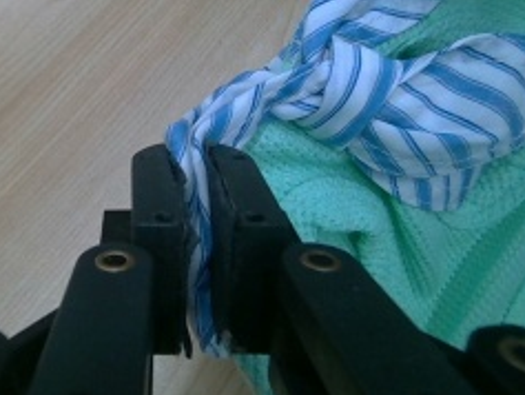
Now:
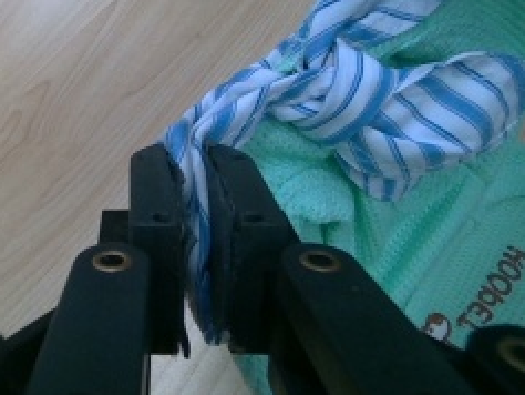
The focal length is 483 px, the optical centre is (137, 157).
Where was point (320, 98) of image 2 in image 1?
moved
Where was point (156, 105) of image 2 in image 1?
[89, 11]
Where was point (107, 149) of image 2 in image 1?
[27, 58]
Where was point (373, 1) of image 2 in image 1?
moved
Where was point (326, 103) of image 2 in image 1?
moved
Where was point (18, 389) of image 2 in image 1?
on the gripper
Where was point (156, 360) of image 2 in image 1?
hidden
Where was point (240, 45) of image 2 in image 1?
out of view
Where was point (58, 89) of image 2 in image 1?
out of view
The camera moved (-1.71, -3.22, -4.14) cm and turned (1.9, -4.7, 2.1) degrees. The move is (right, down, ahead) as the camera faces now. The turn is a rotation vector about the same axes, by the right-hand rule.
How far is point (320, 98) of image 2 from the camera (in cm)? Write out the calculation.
Same point in image 1: it moved, so can't triangulate
Depth by eye ≈ 9.8 cm
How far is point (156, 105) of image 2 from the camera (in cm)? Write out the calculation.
Same point in image 1: (89, 11)
Lens distortion: small
With the camera's turn undone = (89, 11) rotated by (-1.9, 4.7, -2.1) degrees = (124, 30)
Disparity in y = 30 - 105 = -75 px
Pixels from centre = 30 - 157 = -127 px
Depth = (focal length × move down - pixels from centre × move ahead) / disparity = (483 × (-3.22) - (-127) × (-4.14)) / (-75) = (-1555.26 - 525.78) / (-75) = -2081.04 / (-75) = 27.7 cm
